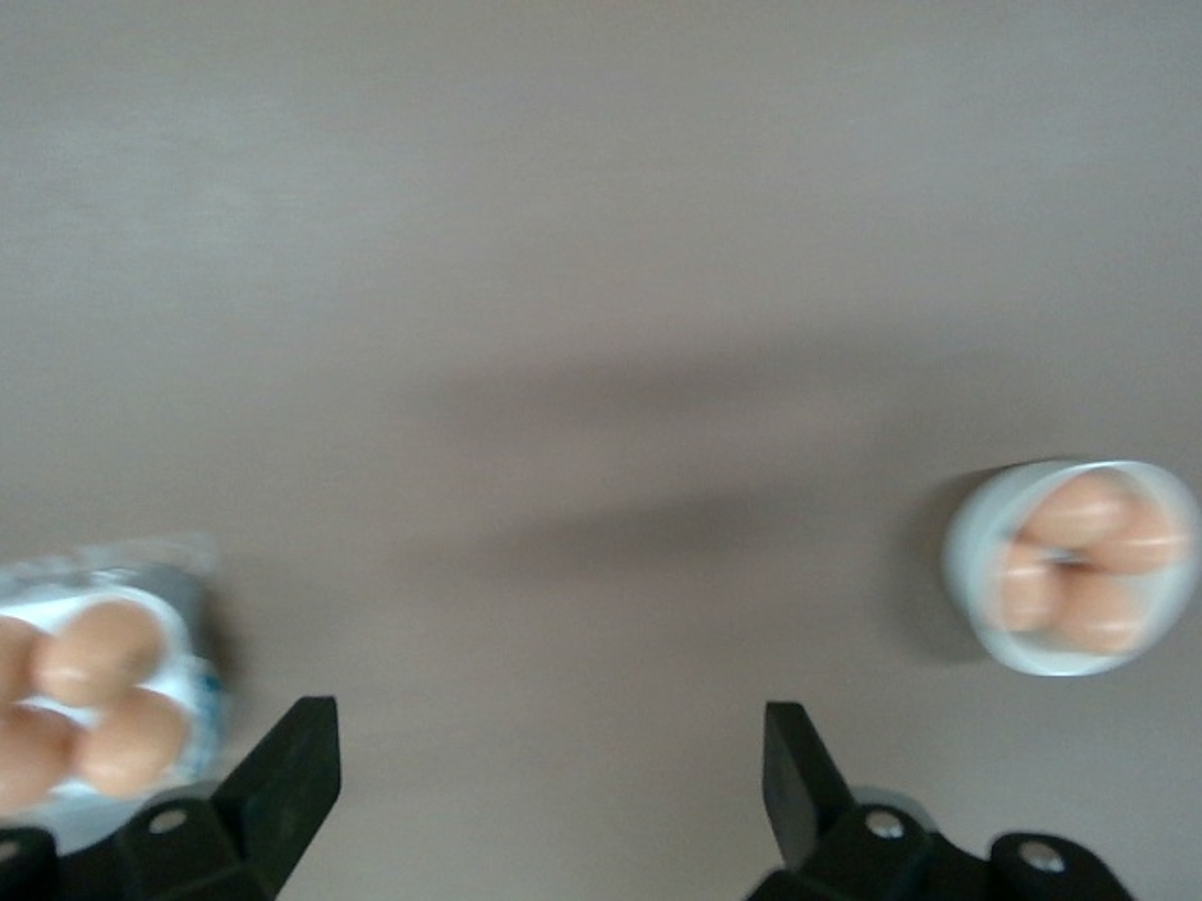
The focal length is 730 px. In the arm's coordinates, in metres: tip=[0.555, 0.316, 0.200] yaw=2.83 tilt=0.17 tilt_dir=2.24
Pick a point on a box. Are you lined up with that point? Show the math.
Box: pixel (186, 629)
Spot straight below the gripper: (520, 488)
Error right in the picture ≈ -0.157 m
Error up in the picture ≈ -0.056 m
Picture right, in the arm's axes = (cos(yaw), sin(yaw)) = (cos(2.83), sin(2.83)) = (-0.952, 0.307)
Picture up, in the arm's axes = (-sin(yaw), cos(yaw)) = (-0.307, -0.952)
Move = error right × picture right + error up × picture up = -0.157 × (-0.952, 0.307) + (-0.056) × (-0.307, -0.952) = (0.167, 0.005) m
New position = tip + move = (0.555, 0.316) + (0.167, 0.005) = (0.722, 0.321) m
Length of the move = √(0.167² + 0.005²) = 0.167 m
Lined up (within 0.02 m)? 0.167 ≥ 0.02, so no
